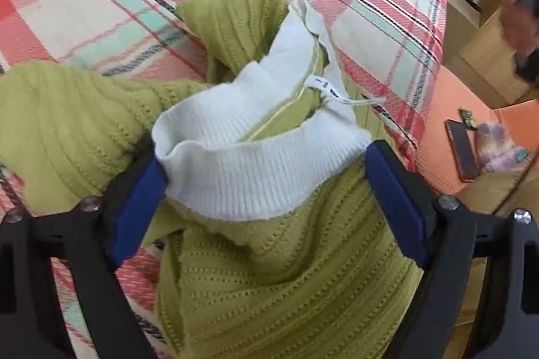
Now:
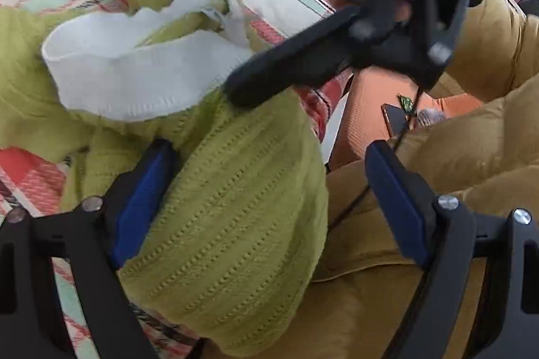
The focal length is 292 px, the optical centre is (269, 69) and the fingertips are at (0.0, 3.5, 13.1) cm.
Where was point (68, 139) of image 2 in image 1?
[161, 228]
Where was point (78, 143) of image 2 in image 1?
[170, 228]
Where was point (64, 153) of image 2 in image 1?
[154, 237]
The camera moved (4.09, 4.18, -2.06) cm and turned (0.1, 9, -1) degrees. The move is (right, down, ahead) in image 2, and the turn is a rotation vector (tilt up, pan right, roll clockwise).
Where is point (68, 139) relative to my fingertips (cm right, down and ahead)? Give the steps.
Same point in image 1: (161, 228)
Lens distortion: too large to triangulate
Depth by eye ≈ 14.2 cm
Right of the camera ≈ -12.1 cm
Down from the camera ≈ 4.2 cm
From the fingertips = (right, down, depth) − fingertips = (-12.1, 4.2, 14.2) − (0.0, 3.5, 13.1) = (-12.1, 0.7, 1.1) cm
Between the fingers? no
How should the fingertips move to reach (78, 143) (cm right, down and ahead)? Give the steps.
Same point in image 1: (170, 228)
Lens distortion: too large to triangulate
Depth by eye ≈ 14.6 cm
Right of the camera ≈ -11.6 cm
Down from the camera ≈ 4.5 cm
From the fingertips = (right, down, depth) − fingertips = (-11.6, 4.5, 14.6) − (0.0, 3.5, 13.1) = (-11.6, 1.0, 1.5) cm
Between the fingers? no
